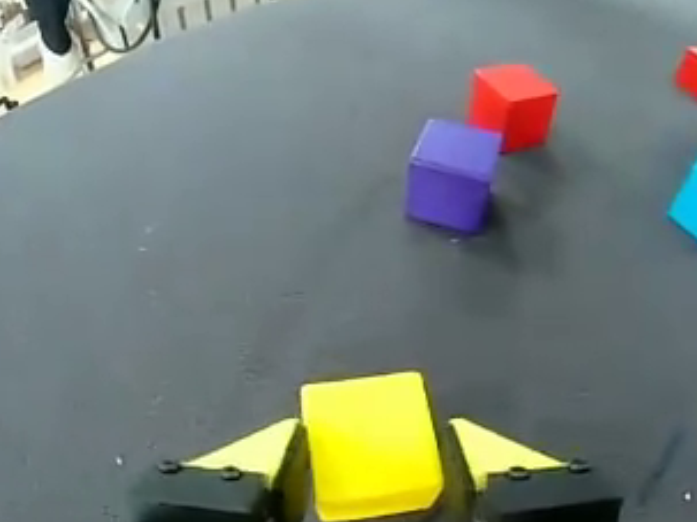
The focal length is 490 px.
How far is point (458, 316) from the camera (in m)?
0.16
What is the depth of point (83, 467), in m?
0.12
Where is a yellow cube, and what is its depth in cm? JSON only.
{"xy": [369, 426], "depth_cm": 10.5}
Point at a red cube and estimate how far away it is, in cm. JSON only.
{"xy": [511, 104], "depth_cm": 20.2}
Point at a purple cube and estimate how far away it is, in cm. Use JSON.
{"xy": [452, 169], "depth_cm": 16.7}
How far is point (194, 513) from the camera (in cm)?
6.2
